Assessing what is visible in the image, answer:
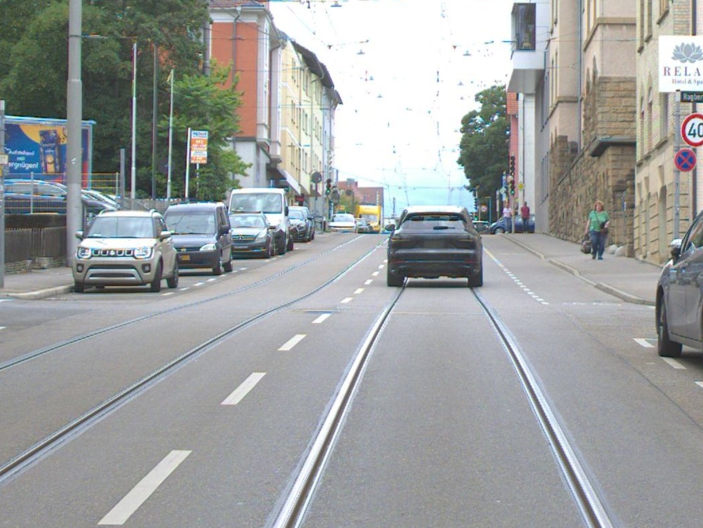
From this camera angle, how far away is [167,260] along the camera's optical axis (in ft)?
146

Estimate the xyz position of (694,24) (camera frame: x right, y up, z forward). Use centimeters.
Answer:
(839, 583, 5655)

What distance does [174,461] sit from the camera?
13.4 meters

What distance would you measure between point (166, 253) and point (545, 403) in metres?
28.0

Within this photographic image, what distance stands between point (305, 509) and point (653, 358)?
38.4 feet

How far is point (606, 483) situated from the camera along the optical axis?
12346mm

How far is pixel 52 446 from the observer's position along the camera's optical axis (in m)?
14.1

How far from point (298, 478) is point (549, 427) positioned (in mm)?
3171

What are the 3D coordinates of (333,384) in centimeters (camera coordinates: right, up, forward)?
(-14, -96, 1861)

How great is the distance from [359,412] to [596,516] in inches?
209

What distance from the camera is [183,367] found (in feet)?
66.3

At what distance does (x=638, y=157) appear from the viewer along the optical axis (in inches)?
3022

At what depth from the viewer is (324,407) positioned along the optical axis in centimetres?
1682

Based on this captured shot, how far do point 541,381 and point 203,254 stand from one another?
1422 inches

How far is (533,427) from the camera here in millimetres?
15354

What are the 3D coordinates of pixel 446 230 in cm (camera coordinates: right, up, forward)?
(194, 69, 4739)

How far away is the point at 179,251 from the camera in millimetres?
44802
